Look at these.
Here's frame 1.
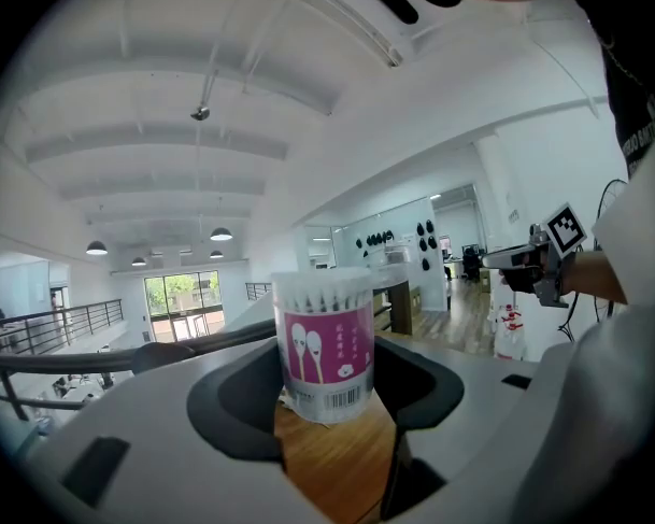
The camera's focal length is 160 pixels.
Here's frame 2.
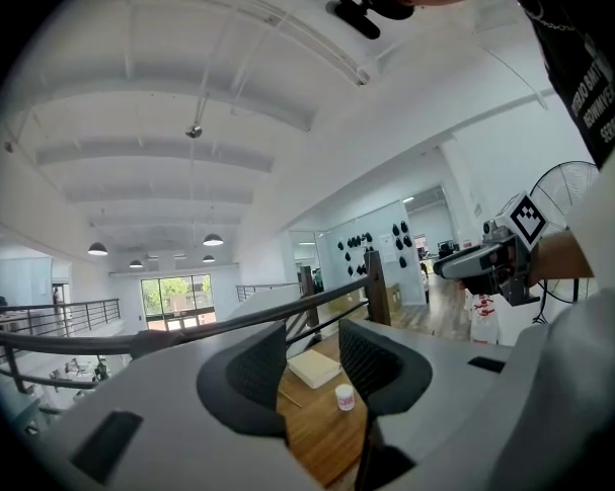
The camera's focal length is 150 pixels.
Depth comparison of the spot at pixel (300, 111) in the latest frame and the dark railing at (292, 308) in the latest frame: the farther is the spot at pixel (300, 111) in the latest frame.
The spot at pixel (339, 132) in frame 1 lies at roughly 6.2 feet from the camera.
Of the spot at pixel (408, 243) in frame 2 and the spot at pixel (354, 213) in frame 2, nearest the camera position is the spot at pixel (408, 243) in frame 2.
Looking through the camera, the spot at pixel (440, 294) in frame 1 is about 9.4 feet away.
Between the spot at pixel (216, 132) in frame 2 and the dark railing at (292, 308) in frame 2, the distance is 9.9 feet.
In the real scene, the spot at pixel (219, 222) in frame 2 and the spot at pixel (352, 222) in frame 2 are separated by 14.0 feet, point to point.
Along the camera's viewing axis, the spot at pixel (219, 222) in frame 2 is 15.8 feet out.
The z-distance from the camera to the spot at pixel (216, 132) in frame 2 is 6.8 feet.
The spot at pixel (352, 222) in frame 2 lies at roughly 13.2 feet from the camera.
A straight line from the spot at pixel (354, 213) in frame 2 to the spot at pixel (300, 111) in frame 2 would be 8.8 feet long.
